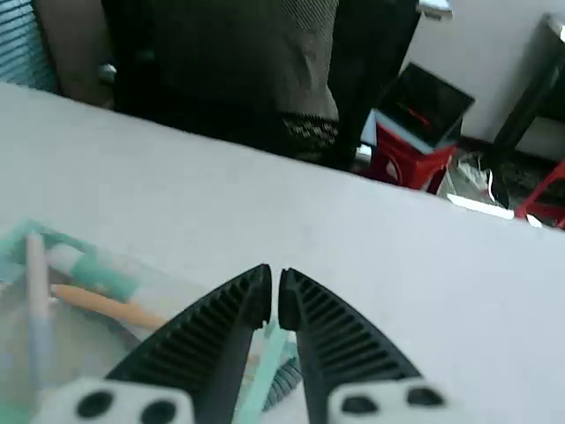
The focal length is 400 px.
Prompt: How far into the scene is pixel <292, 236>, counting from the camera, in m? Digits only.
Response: 0.389

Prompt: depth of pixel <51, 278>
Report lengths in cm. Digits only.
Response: 30.1

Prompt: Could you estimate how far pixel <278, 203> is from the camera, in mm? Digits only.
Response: 418

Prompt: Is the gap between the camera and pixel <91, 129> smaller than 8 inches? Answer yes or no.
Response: No.

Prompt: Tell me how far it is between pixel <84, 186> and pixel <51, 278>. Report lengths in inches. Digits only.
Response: 4.0

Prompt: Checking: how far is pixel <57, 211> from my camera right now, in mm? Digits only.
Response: 342

